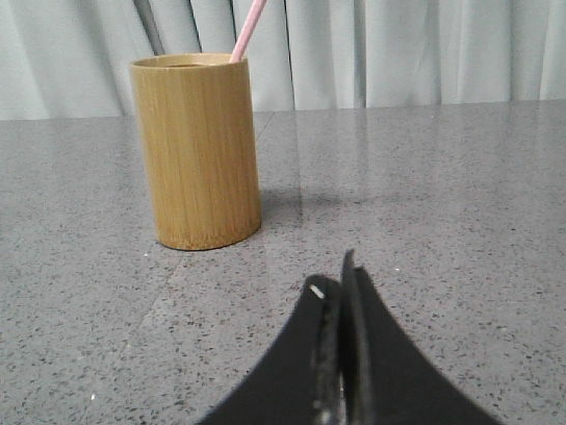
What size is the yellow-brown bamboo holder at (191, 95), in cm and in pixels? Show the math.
True size ≈ 15.0 cm
Edges: (188, 54), (205, 248)
Size in the image = sqrt((205 - 188)^2 + (248 - 54)^2) = 195 px
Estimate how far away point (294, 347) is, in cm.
8.2
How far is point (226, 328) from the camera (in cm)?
28.3
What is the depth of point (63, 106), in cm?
79.5
